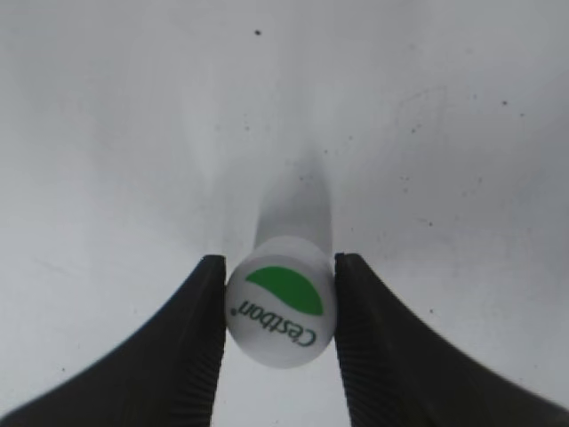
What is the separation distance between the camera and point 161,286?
0.431 feet

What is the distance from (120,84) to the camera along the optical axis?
0.116 m

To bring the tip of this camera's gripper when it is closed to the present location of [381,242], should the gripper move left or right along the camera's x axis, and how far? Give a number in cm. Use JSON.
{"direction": "right", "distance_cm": 2.8}

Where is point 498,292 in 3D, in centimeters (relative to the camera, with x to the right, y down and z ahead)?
(6.1, 2.7, 12.7)

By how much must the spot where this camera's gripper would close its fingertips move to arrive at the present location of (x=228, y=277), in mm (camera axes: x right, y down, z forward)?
(-16, -2, 8)

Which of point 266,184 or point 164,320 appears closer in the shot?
point 164,320

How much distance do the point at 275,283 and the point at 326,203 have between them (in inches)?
1.08

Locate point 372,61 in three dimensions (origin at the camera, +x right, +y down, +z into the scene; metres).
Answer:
(0.022, -0.035, 0.112)

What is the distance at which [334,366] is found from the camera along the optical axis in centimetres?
13.7

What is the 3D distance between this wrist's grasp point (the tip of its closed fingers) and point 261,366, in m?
0.033

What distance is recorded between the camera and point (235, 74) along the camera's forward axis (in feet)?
0.373

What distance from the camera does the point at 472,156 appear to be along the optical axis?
11.7 cm

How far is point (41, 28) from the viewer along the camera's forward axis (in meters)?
0.113

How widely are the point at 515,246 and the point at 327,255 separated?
0.052 meters

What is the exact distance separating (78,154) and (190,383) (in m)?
0.074

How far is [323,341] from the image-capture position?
110 millimetres

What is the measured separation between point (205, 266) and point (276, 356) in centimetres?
3.0

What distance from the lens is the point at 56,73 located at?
0.116 m

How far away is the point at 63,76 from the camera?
0.116 m

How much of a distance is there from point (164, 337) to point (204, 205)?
0.165ft

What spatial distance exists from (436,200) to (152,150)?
0.080 metres

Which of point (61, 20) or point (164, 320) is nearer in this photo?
point (164, 320)

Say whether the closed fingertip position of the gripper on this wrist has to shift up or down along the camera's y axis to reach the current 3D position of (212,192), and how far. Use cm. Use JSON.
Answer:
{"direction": "up", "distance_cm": 2.7}

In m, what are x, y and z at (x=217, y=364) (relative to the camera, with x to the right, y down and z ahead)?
(-0.017, 0.040, 0.105)
